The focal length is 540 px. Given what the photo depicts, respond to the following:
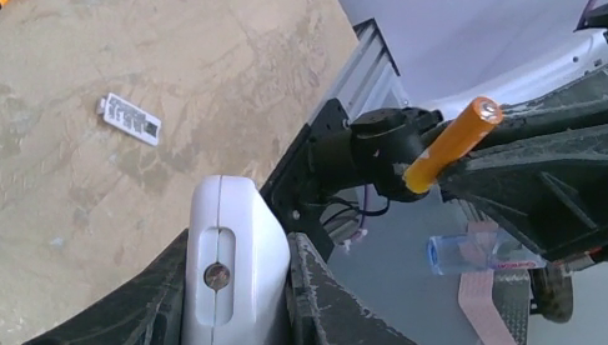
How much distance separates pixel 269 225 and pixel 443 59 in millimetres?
740

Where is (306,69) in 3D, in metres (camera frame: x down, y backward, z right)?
(-0.122, -0.633, 0.002)

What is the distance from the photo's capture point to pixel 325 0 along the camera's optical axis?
702mm

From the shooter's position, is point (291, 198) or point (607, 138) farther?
point (291, 198)

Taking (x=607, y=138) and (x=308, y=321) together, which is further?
(x=607, y=138)

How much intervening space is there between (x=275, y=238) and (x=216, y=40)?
0.432m

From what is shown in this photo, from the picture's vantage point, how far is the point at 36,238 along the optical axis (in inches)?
13.28

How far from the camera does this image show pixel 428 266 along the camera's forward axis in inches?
31.68

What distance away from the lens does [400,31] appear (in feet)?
2.611

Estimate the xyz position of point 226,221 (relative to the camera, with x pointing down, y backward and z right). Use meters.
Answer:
(0.010, -0.108, -0.016)

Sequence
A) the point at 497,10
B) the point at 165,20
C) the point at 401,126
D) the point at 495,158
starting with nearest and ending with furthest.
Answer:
the point at 495,158, the point at 165,20, the point at 401,126, the point at 497,10

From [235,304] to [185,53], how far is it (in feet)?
1.337

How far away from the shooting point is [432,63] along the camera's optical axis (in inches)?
31.82

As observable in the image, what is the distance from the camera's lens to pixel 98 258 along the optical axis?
1.216 feet

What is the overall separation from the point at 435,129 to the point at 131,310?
0.451 metres

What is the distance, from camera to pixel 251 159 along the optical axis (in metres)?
0.523

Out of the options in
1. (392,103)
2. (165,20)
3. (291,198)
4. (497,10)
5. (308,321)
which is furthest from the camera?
(392,103)

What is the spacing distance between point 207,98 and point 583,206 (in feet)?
1.154

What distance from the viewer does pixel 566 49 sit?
0.540 meters

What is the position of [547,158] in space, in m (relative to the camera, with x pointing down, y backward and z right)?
(-0.005, -0.181, 0.080)

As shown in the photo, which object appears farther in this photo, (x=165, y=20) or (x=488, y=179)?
(x=165, y=20)

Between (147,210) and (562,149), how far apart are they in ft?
1.024

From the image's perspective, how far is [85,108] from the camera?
382mm
